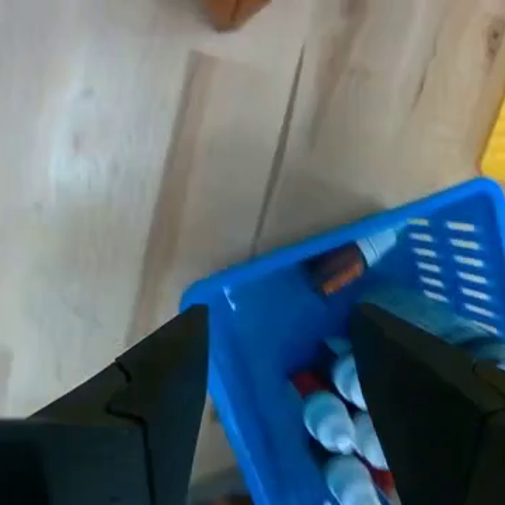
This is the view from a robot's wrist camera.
Work out how far left or right the blue slatted plastic basket at pixel (460, 282) is from the claw. Give it in cm. Format: JSON Count right as positive. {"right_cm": 7.4}
If the gripper moves 10 centimeters in the direction it points, is it still short of the blue slatted plastic basket at pixel (460, 282), or not? Format: JSON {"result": false}
